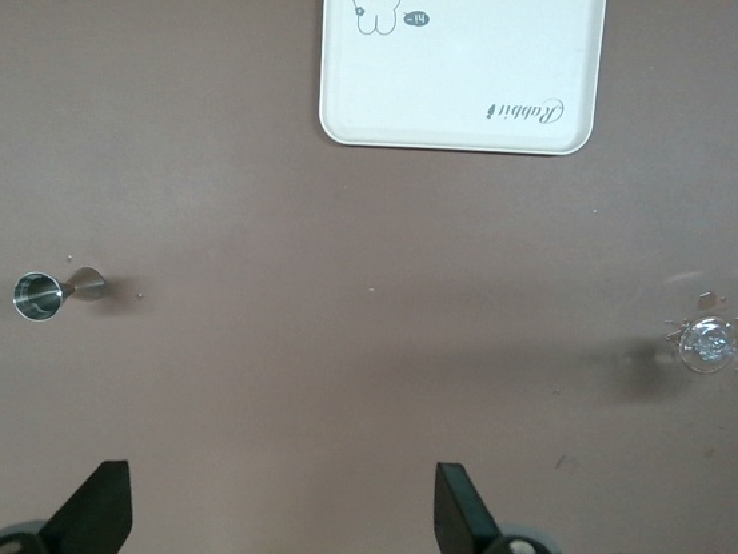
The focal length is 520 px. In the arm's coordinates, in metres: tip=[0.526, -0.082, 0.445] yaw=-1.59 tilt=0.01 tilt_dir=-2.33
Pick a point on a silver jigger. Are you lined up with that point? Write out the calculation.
Silver jigger: pixel (39, 293)
Going straight down, the gripper lands at: (304, 315)
Error right in the image ≈ -0.260 m
Error up in the image ≈ 0.039 m
Image right, in the arm's axes = (cos(yaw), sin(yaw)) = (cos(-1.59), sin(-1.59)) = (-0.019, -1.000)
Image up, in the arm's axes = (-sin(yaw), cos(yaw)) = (1.000, -0.019)
Move = error right × image right + error up × image up = -0.260 × (-0.019, -1.000) + 0.039 × (1.000, -0.019) = (0.044, 0.259) m
Target = tip + move = (0.526, -0.082) + (0.044, 0.259) = (0.570, 0.177) m
Length of the move = √(0.044² + 0.259²) = 0.263 m
Lined up (within 0.02 m)? 0.263 ≥ 0.02, so no
